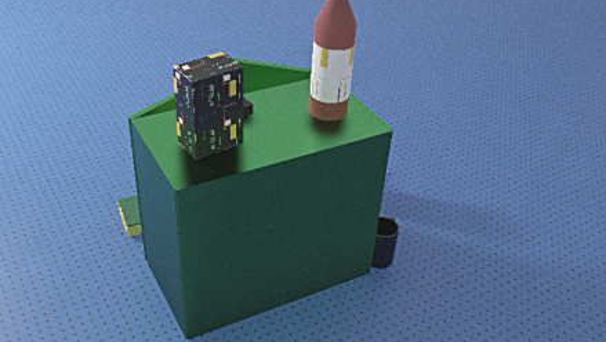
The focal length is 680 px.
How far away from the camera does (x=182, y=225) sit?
1.175m

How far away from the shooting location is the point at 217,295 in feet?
4.344

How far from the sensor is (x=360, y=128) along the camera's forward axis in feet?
4.278

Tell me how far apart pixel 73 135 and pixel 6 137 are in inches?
7.31

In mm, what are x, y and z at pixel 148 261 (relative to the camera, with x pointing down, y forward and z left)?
(201, 1503, 345)

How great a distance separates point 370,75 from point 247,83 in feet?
2.745

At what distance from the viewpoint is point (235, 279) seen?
4.339ft

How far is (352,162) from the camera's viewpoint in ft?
4.263

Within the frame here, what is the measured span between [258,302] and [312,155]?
35.9cm

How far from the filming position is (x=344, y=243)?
4.687ft

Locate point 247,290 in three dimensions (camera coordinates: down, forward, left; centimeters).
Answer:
(23.9, 136.0, 11.1)

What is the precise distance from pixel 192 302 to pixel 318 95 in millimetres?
464

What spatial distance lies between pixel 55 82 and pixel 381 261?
1.231 meters

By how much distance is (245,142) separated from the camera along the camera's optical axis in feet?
4.090

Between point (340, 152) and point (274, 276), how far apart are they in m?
0.300

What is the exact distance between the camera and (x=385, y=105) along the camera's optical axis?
2.124 m

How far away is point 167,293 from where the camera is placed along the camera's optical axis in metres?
1.400

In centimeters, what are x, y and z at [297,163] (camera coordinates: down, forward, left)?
(-1.4, 122.9, 1.0)
